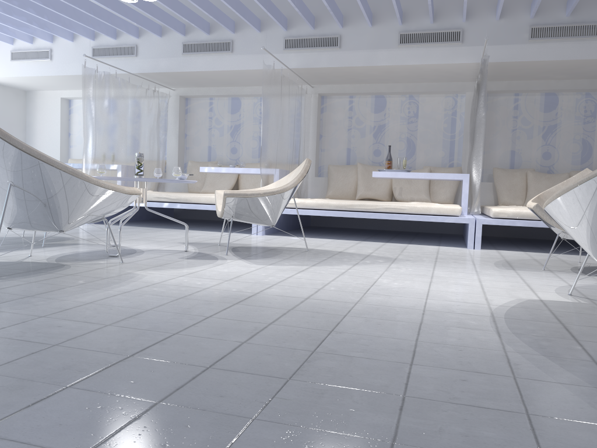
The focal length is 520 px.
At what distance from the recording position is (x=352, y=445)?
995mm

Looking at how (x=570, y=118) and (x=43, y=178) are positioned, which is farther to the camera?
(x=570, y=118)

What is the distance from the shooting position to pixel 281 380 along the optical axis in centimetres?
132

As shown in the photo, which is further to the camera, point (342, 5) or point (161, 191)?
point (161, 191)

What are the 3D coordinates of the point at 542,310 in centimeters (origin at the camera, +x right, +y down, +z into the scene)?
(109, 38, 231)

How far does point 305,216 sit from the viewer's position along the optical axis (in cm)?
716

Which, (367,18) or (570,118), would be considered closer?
(367,18)

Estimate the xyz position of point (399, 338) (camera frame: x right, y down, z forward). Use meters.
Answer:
(0.34, 0.39, 1.76)

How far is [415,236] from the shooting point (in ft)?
20.4

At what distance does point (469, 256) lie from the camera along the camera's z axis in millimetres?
4281

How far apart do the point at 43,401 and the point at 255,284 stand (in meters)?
1.54

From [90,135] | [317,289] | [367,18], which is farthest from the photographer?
[90,135]

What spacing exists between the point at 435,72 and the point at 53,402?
6038mm

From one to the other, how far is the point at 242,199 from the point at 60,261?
1242 mm

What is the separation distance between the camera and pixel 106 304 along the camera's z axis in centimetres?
208

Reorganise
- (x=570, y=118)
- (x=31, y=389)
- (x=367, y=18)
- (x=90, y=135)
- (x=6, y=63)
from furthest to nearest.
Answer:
(x=6, y=63) > (x=570, y=118) > (x=90, y=135) > (x=367, y=18) > (x=31, y=389)

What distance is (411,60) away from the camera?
5.98 m

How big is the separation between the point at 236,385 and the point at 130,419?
286mm

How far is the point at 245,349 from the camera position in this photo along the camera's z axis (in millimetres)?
1567

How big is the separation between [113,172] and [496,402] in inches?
247

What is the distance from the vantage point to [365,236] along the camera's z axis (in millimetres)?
5940

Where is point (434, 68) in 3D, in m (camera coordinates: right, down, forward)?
(1.61, -1.84, 6.12)

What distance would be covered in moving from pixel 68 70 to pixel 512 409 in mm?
7626
